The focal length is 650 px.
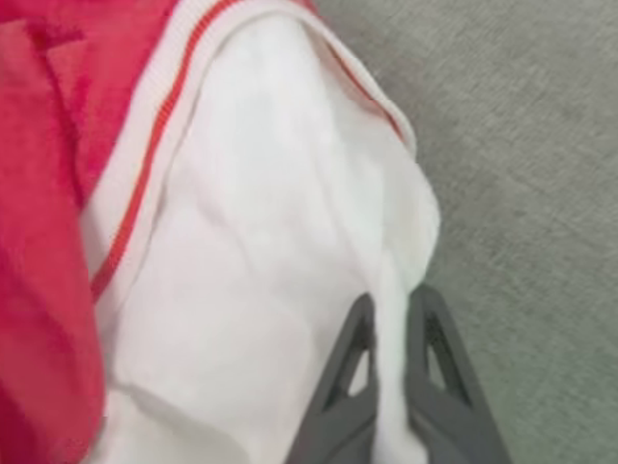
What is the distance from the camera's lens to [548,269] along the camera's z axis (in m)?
0.161

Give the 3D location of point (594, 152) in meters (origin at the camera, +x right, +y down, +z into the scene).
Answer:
(0.077, -0.021, 0.169)

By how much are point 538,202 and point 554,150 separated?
1.6cm

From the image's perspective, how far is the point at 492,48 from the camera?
0.605 feet

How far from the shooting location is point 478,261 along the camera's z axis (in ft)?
0.538

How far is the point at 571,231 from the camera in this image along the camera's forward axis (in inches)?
6.41

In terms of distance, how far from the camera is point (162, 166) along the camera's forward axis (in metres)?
0.134

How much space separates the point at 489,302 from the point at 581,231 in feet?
0.101

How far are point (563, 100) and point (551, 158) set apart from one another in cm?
1.9

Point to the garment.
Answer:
(252, 248)

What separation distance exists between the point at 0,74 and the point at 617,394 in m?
0.157

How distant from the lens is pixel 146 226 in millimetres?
134

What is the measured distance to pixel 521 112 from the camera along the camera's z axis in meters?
0.176

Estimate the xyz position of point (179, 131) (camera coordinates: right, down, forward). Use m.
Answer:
(-0.025, -0.020, 0.132)

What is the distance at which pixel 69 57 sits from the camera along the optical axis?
0.155m
